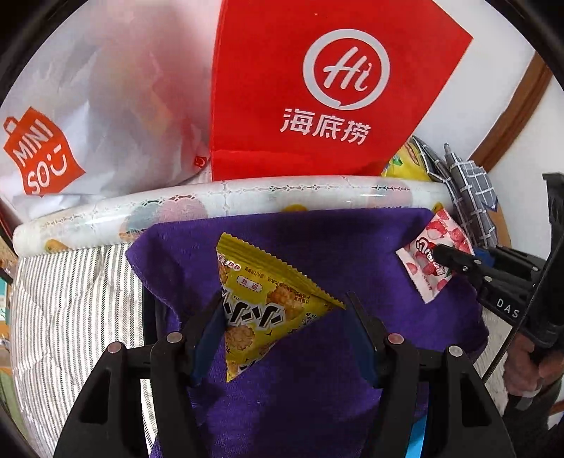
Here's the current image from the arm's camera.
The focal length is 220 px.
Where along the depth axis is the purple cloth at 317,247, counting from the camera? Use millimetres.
approximately 209 millimetres

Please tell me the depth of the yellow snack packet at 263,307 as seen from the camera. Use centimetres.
approximately 9.9 centimetres

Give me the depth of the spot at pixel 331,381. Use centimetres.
approximately 14.3 centimetres

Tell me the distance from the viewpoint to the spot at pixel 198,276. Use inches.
approximately 6.6 inches

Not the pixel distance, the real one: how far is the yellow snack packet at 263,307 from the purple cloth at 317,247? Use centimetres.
approximately 12.0 centimetres

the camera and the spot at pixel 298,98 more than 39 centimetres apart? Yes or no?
no

